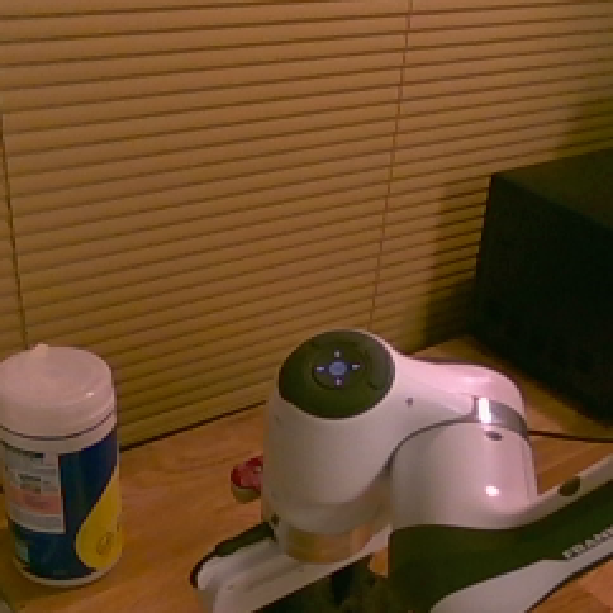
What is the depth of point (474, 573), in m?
0.592
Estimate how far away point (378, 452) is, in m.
0.635
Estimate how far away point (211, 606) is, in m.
0.753
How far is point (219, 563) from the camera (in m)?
0.731
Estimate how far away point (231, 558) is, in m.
0.735
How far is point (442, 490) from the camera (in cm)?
62.1
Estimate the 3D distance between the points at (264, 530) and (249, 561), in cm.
2.5
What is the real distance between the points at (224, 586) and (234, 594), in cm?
1.9
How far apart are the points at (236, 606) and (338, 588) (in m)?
0.152
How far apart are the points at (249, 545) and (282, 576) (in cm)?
5.4
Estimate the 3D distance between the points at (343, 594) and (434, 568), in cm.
30.4
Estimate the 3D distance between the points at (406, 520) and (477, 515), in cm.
4.9
